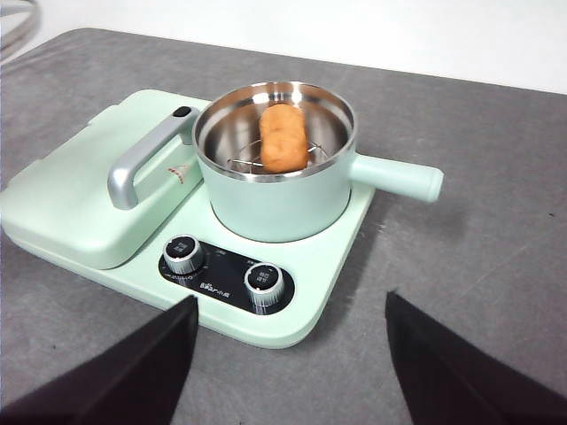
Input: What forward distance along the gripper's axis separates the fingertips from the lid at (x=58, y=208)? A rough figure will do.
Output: about 26cm
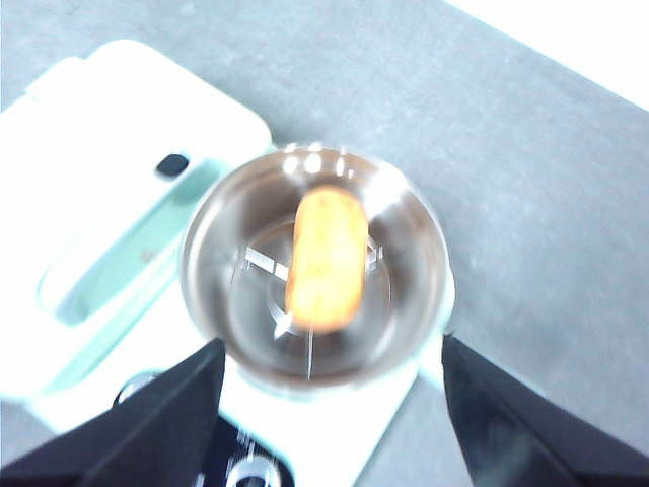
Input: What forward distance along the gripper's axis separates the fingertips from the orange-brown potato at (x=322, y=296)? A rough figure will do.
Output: about 13cm
